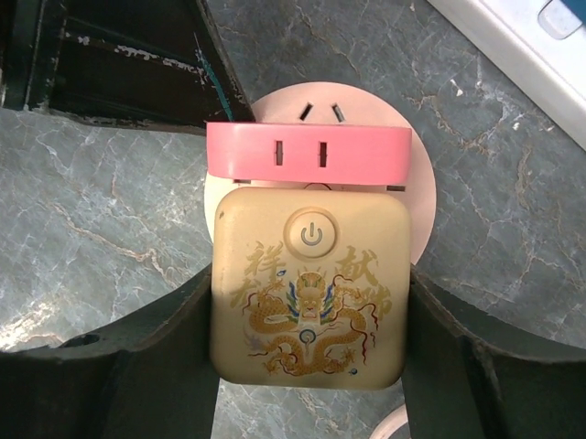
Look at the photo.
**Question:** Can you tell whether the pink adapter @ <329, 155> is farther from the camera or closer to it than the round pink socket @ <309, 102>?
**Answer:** closer

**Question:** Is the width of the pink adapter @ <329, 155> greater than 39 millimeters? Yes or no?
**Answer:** no

